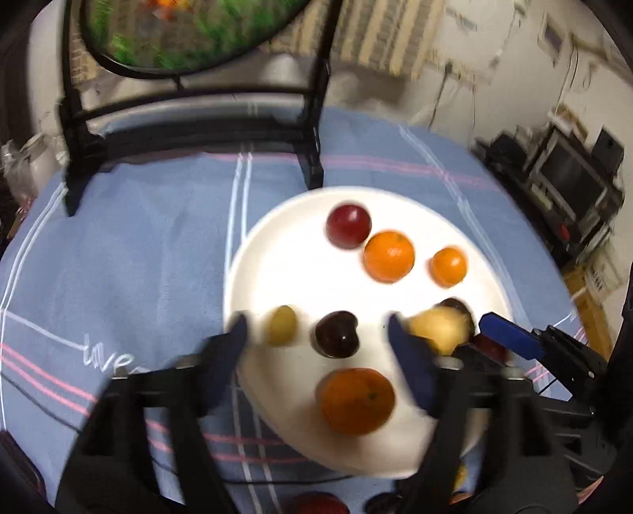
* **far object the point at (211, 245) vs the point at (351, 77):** The point at (351, 77)
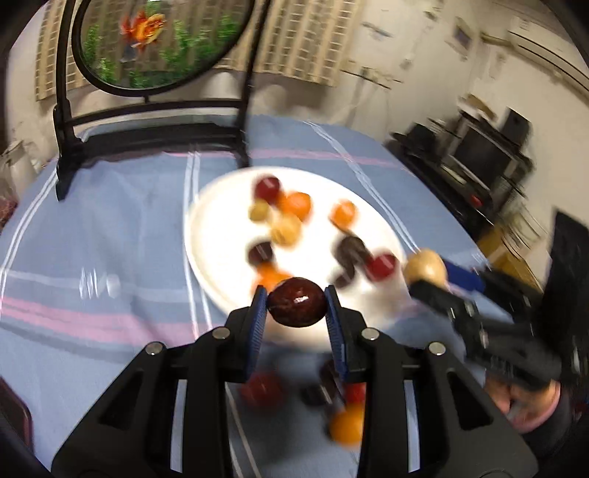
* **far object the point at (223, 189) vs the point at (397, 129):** The point at (397, 129)
